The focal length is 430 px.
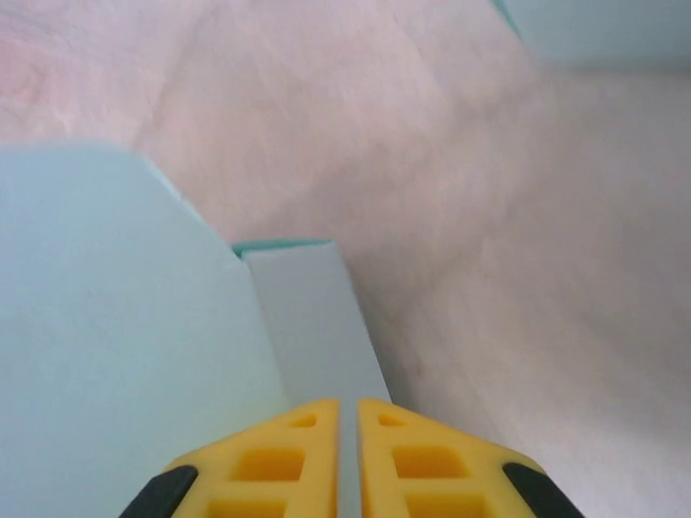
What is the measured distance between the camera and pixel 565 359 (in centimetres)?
11.2

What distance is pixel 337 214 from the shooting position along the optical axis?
156mm

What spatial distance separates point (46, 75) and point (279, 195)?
0.265m

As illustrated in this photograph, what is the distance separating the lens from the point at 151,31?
22.9 cm

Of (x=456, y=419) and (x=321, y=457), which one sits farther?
(x=456, y=419)

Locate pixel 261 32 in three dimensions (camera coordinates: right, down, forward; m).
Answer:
(-0.033, -0.096, 0.178)

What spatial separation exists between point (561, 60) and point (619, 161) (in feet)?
0.102

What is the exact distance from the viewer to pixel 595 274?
4.24 inches

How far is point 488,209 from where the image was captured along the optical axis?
0.124 meters

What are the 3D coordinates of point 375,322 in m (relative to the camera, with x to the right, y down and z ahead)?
(0.012, 0.021, 0.147)

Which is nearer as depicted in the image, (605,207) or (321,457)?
(321,457)

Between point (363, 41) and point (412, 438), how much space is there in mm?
132

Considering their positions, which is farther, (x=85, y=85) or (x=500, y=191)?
(x=85, y=85)

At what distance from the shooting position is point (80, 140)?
28.2 cm

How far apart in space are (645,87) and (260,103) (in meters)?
0.135

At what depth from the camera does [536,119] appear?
11.6 cm

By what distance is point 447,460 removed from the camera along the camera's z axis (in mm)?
70

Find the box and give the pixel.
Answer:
(119, 324)
